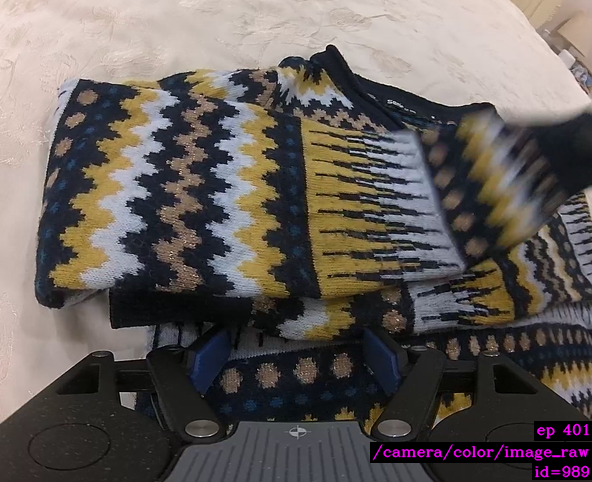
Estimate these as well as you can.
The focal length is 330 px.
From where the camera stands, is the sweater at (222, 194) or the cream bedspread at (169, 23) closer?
The sweater
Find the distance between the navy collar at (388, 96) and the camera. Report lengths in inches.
Approx. 9.6 inches
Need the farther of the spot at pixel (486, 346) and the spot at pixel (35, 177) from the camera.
The spot at pixel (486, 346)
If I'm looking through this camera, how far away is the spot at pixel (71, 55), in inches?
Approx. 6.9 inches
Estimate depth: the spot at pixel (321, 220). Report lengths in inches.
Approx. 6.1 inches
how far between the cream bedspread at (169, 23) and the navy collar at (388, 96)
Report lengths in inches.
Approx. 7.8 inches
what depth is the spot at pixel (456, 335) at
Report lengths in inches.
Approx. 6.3 inches
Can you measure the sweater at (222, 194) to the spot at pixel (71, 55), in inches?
Approx. 7.5 inches
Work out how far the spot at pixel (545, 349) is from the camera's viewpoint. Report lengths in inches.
Approx. 6.5 inches
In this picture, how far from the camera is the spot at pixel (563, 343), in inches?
Approx. 6.7 inches
